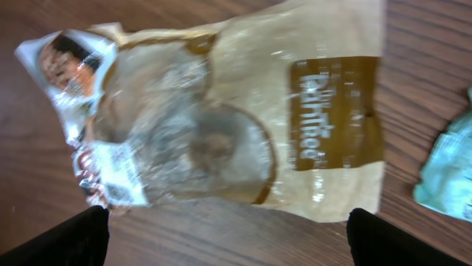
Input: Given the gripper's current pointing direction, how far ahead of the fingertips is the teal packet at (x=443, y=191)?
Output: It's 1.9 in.
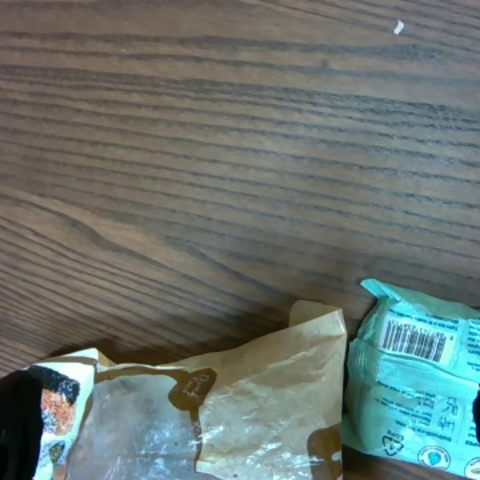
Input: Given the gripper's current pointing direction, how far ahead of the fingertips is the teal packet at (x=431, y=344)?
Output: It's 2.9 in.
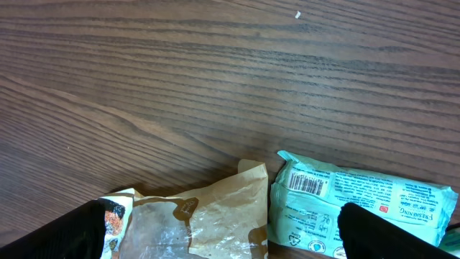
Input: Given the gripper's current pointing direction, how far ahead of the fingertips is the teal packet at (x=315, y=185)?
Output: It's 2.9 in.
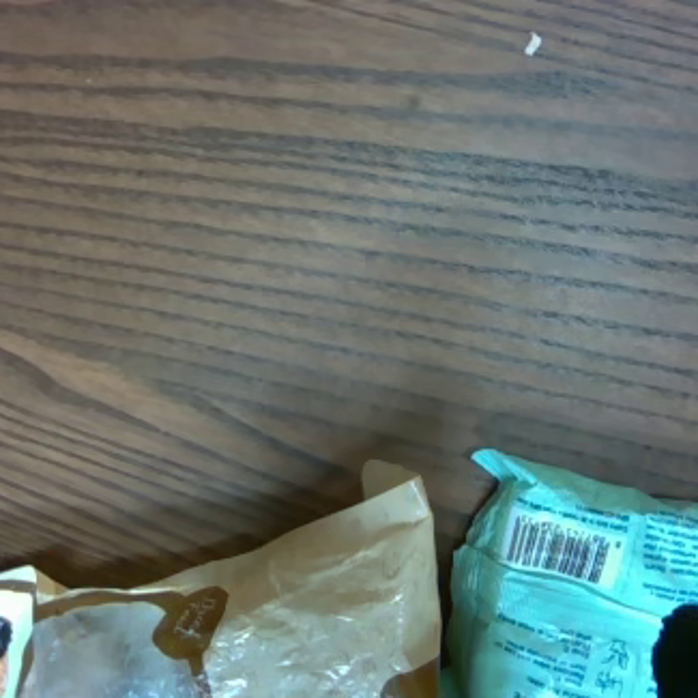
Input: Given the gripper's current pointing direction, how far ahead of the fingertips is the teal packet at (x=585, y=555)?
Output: It's 2.9 in.
